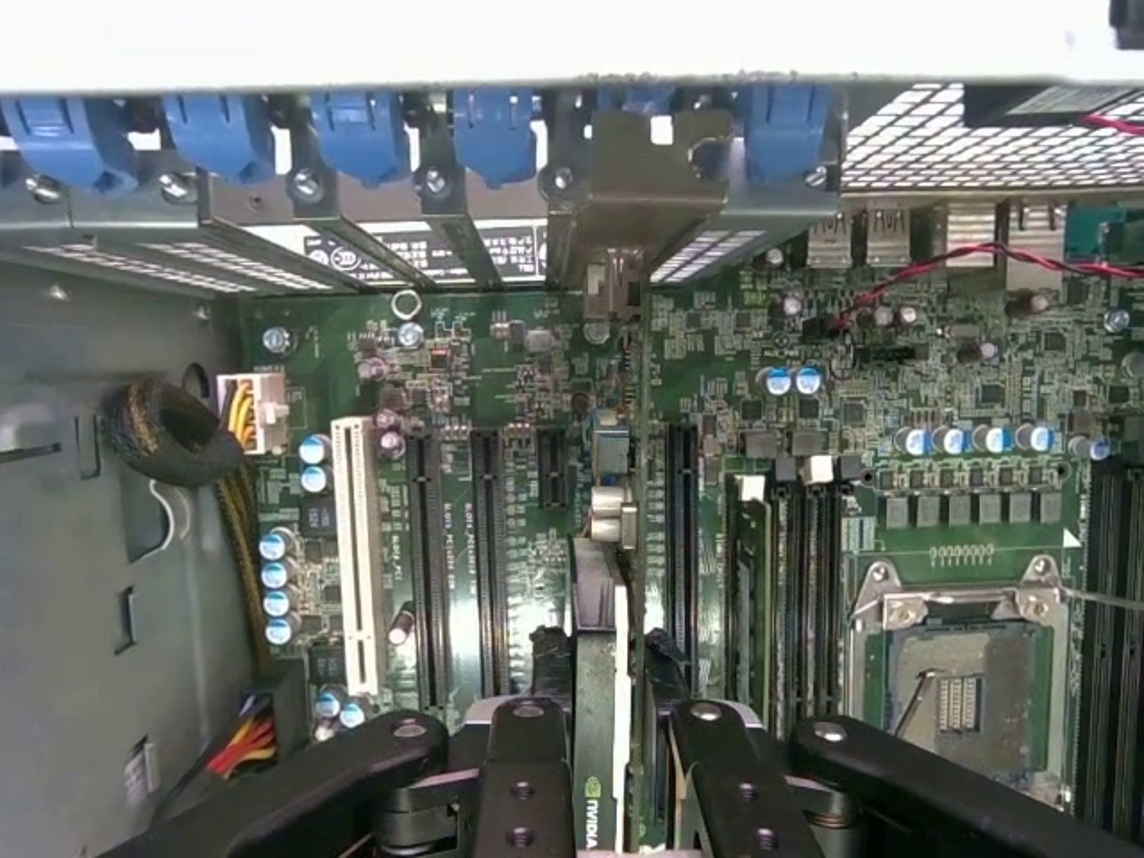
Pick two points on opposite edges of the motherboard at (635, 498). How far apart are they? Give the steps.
True size ≈ 27.8 cm
Endpoints: (255, 462), (1093, 543)
Size in pixels = √((1093 - 255)² + (543 - 462)²) = 842 px
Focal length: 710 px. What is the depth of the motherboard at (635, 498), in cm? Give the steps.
Depth = focal length × true size / size in pixels = 710 × 27.8 / 842 = 23.4 cm
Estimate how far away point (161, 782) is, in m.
0.179
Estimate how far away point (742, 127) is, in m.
0.104
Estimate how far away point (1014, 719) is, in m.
0.239
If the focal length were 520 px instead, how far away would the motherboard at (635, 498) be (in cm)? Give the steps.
Depth = focal length × true size / size in pixels = 520 × 27.8 / 842 = 17.2 cm
